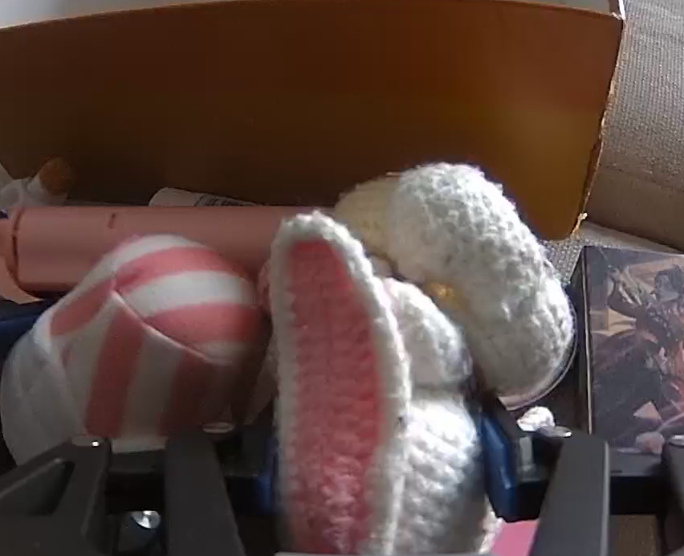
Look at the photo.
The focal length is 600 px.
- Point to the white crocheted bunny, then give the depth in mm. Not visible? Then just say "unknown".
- (399, 361), 92 mm
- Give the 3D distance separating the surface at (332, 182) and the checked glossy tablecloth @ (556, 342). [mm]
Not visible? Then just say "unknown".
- unknown
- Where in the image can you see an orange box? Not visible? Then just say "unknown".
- (318, 88)
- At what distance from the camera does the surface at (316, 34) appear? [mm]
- 170 mm
